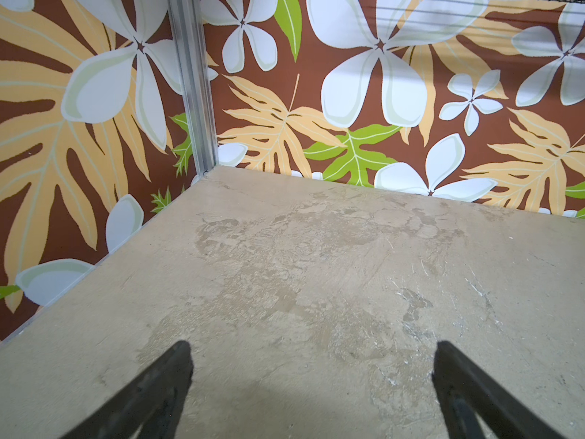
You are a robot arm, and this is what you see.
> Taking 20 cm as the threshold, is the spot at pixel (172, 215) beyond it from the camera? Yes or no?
yes
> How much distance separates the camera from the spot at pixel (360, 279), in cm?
around 28.2 cm
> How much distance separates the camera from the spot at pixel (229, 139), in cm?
around 53.0 cm
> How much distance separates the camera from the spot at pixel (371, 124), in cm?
around 44.7 cm
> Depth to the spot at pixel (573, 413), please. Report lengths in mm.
around 176 mm
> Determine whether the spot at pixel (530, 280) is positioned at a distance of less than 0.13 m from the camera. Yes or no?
no
